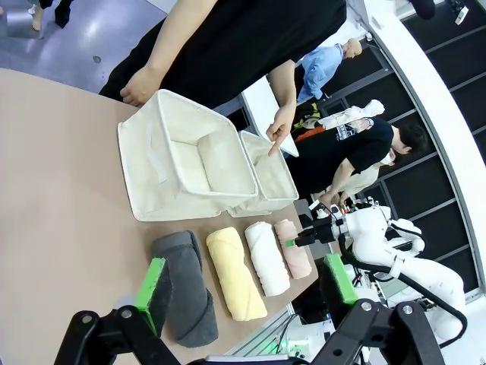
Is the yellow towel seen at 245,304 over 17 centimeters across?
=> No
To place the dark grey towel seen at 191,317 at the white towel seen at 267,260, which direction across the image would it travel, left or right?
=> Right
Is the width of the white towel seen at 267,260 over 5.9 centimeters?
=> Yes
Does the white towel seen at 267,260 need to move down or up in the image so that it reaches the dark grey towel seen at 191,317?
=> Down
